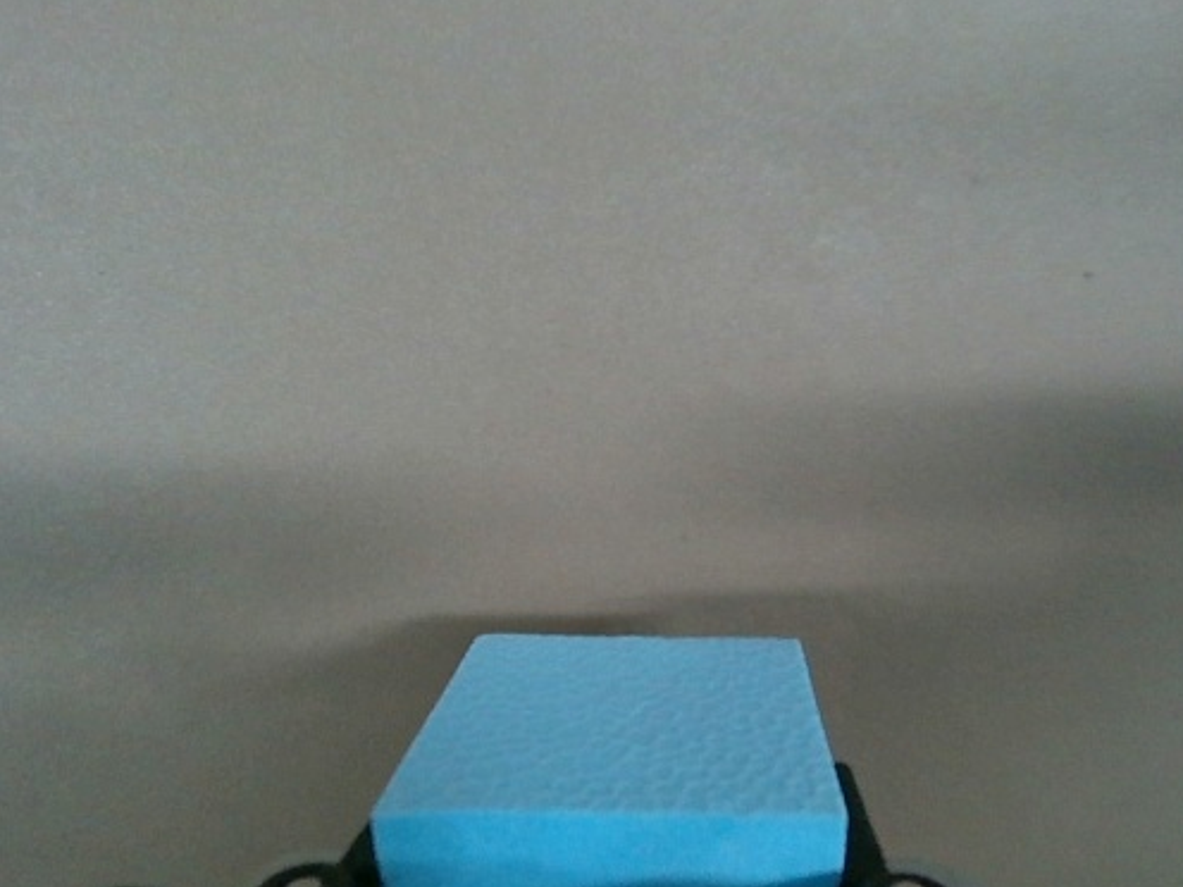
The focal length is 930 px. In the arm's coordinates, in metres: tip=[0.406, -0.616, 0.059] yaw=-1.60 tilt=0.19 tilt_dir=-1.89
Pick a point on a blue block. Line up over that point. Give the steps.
Blue block: at (614, 828)
Where the gripper would land: (631, 841)
Offset right in the image ≈ -0.007 m
Offset up in the image ≈ 0.025 m
Image right, in the arm's axes = (cos(yaw), sin(yaw)) = (cos(-1.60), sin(-1.60)) = (-0.029, -1.000)
Image up, in the arm's axes = (-sin(yaw), cos(yaw)) = (1.000, -0.029)
Move = offset right * image right + offset up * image up = -0.007 * (-0.029, -1.000) + 0.025 * (1.000, -0.029) = (0.025, 0.006) m
Goal = tip + move = (0.406, -0.616) + (0.025, 0.006) = (0.431, -0.610) m
Distance to move = sqrt(0.025^2 + 0.006^2) = 0.026 m
Lined up before the move (within 0.02 m)? 0.026 >= 0.02, so no
